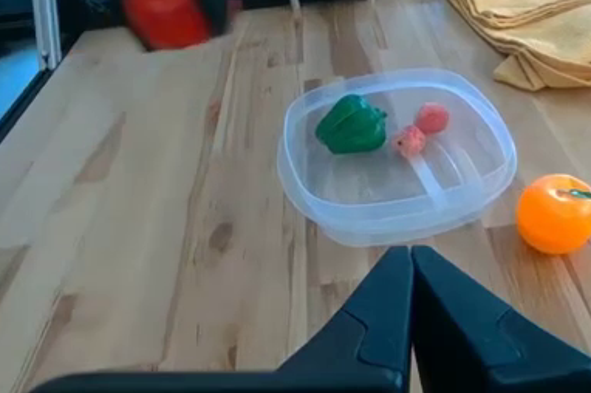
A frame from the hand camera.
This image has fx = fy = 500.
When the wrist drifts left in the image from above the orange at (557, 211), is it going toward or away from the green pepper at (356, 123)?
toward
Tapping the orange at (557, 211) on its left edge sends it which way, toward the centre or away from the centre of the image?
away from the centre
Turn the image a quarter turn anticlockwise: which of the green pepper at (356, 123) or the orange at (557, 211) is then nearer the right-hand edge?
the orange
